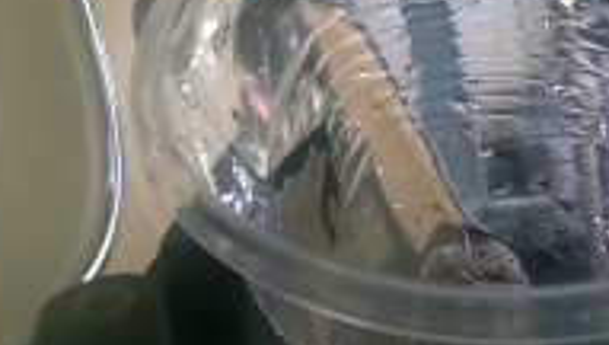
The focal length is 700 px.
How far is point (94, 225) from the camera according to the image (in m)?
0.155

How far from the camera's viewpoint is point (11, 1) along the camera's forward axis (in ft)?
0.507

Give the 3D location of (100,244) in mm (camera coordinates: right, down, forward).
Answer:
(-41, 15, 154)

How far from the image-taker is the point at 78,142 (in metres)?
0.158

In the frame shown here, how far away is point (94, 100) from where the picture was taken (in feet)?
0.516

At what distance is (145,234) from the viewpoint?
35.4cm

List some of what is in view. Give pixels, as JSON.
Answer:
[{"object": "cup", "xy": [514, 145]}]

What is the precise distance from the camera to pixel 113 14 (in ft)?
1.134

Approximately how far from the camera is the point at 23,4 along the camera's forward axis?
0.154 meters

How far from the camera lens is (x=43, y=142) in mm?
159
